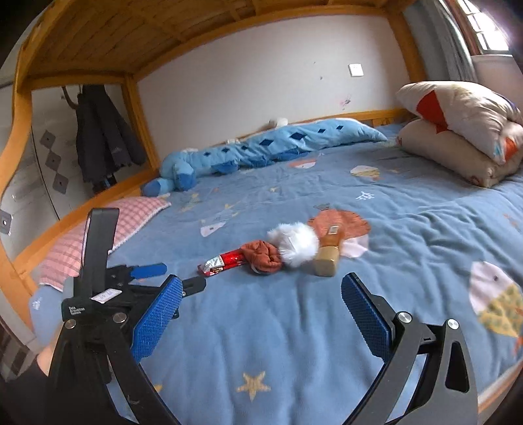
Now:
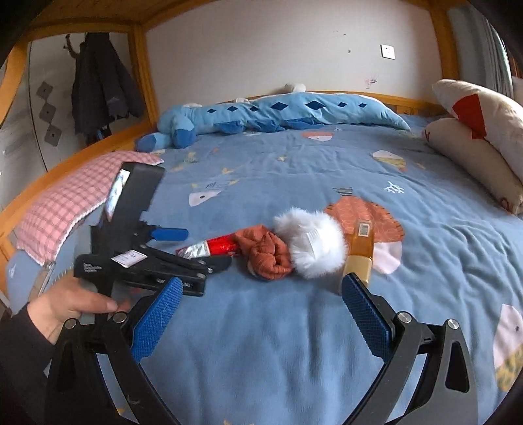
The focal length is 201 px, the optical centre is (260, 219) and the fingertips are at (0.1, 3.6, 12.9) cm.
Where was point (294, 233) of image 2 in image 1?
[280, 239]
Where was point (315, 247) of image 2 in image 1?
[295, 245]
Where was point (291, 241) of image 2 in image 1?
[279, 245]
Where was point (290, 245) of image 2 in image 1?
[278, 247]
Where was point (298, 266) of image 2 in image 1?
[286, 260]
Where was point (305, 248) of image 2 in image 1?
[288, 247]
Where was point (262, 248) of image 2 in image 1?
[259, 251]
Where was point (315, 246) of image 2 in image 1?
[295, 245]
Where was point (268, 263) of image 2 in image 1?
[264, 260]
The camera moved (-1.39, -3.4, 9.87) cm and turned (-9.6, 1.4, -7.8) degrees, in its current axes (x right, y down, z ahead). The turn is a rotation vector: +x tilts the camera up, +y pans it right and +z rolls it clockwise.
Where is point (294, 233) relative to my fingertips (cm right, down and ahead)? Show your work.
In image 1: (280, 239)
Lens distortion: small
With the camera's turn undone = (280, 239) rotated by (9.6, -1.4, 7.8) degrees = (274, 208)
Disparity in y = 208 - 233 = -25 px
Pixels from centre = 208 - 219 = -11 px
Depth = (focal length × move down - pixels from centre × move ahead) / disparity = (201 × (-3.4) - (-11) × 9.87) / (-25) = (-683.4 - (-108.57)) / (-25) = -574.83 / (-25) = 23.0 cm
Right of the camera = (x - centre x) × depth / focal length = (294 - 260) × 23.0 / 201 = 3.9 cm
Down from the camera = (y - centre y) × depth / focal length = (233 - 219) × 23.0 / 201 = 1.6 cm
Offset = (right, down, depth) - fingertips = (3.9, 1.6, 23.0) - (0.1, 3.6, 12.9) = (3.8, -2.0, 10.1) cm
If I closed now, would that point be between the fingertips? no
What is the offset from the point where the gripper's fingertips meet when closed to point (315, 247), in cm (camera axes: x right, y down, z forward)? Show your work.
In image 1: (295, 245)
Lens distortion: small
With the camera's turn undone = (295, 245) rotated by (9.6, -1.4, 7.8) degrees = (288, 215)
Disparity in y = 215 - 247 = -32 px
Pixels from centre = 215 - 219 = -4 px
Depth = (focal length × move down - pixels from centre × move ahead) / disparity = (201 × (-3.4) - (-4) × 9.87) / (-32) = (-683.4 - (-39.48)) / (-32) = -643.92 / (-32) = 20.1 cm
Right of the camera ≈ 5.7 cm
Down from the camera ≈ 2.9 cm
Offset = (right, down, depth) - fingertips = (5.7, 2.9, 20.1) - (0.1, 3.6, 12.9) = (5.6, -0.7, 7.2) cm
If I closed now, would that point be between the fingertips? no
